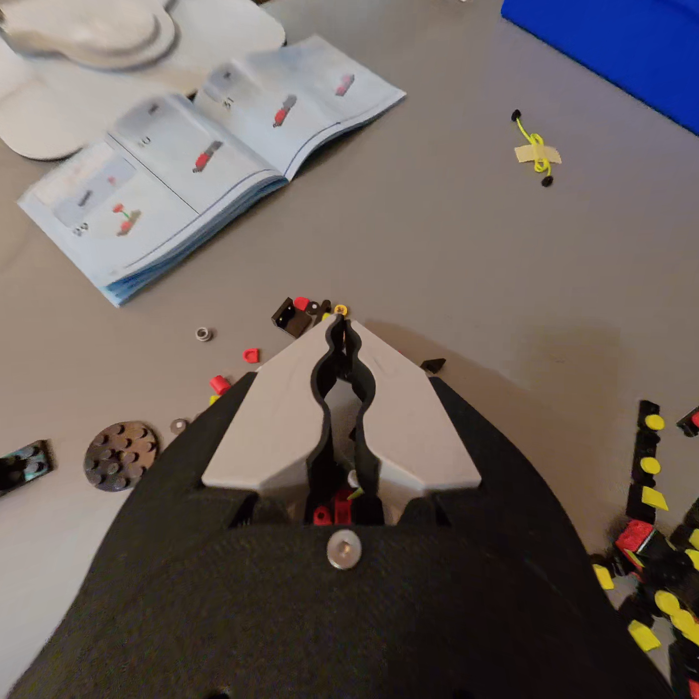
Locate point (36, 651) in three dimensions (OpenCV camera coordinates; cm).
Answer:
(-12.8, 12.3, 11.9)

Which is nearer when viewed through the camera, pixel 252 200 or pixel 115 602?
pixel 115 602

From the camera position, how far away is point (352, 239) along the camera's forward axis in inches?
7.61

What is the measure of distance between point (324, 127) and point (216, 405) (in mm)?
212

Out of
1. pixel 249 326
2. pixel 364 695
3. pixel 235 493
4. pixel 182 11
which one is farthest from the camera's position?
pixel 182 11

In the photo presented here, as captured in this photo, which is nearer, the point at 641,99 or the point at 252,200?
the point at 252,200

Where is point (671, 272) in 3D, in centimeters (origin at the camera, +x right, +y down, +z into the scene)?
(22.2, -5.3, 20.2)

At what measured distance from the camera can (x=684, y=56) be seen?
0.730 ft

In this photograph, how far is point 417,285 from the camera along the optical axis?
18.6 centimetres

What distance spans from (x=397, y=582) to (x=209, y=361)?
0.147 metres

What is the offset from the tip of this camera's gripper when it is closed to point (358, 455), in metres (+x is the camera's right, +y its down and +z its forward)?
(0.003, 0.044, -0.072)

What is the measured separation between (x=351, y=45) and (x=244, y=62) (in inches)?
3.97

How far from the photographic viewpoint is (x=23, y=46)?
213 millimetres

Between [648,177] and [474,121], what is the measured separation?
142 mm

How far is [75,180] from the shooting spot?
0.184 meters

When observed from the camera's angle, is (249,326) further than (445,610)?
Yes

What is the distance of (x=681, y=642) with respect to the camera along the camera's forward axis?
132 millimetres

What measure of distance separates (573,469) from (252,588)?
0.177m

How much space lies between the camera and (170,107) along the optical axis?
19.6 centimetres

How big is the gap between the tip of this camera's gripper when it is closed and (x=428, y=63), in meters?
0.264

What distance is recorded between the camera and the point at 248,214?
0.636 feet

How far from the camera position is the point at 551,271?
0.643ft

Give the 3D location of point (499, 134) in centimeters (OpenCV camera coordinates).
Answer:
(11.9, -17.1, 23.3)

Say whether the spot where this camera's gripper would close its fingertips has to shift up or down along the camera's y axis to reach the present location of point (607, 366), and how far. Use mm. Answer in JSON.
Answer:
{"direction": "down", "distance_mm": 25}

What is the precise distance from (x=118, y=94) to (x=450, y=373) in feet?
1.001

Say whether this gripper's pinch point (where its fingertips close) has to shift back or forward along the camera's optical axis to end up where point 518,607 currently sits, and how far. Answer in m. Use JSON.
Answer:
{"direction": "back", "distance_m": 0.109}

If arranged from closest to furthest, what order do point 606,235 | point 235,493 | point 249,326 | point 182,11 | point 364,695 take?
1. point 364,695
2. point 235,493
3. point 249,326
4. point 606,235
5. point 182,11
